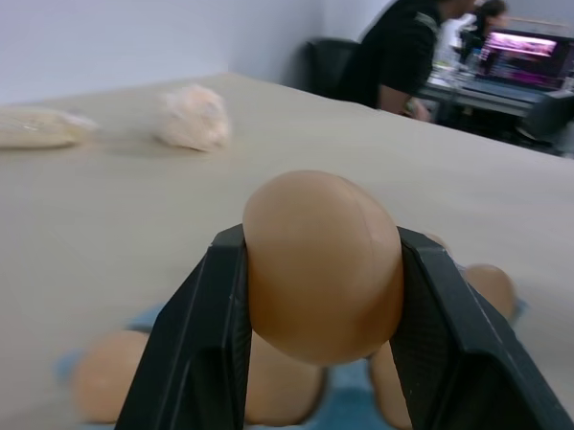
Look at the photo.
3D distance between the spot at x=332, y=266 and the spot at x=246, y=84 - 32 in
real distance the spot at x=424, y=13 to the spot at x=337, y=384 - 42 in
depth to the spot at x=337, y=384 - 6 in
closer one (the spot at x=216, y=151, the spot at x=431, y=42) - the spot at x=216, y=151
